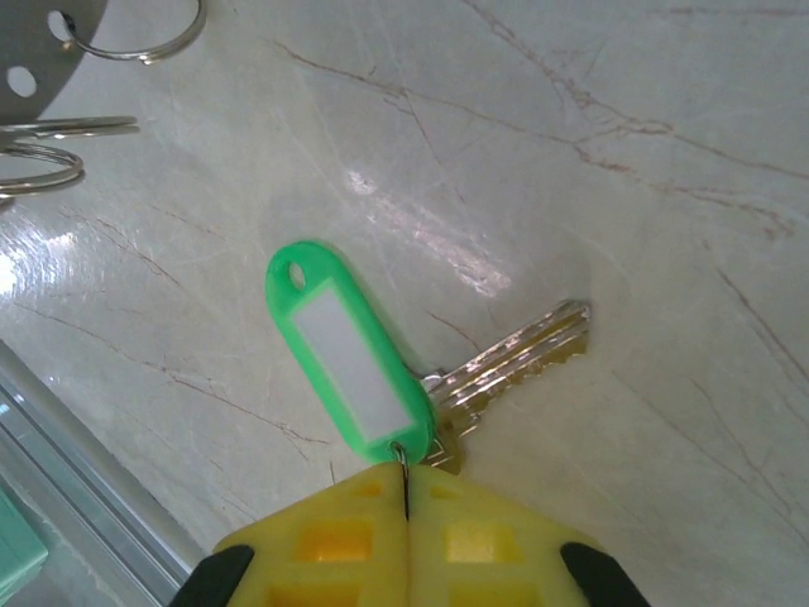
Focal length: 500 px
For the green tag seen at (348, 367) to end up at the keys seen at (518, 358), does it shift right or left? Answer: right
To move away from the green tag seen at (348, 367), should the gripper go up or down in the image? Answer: down
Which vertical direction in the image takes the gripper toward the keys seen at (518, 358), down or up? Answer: up
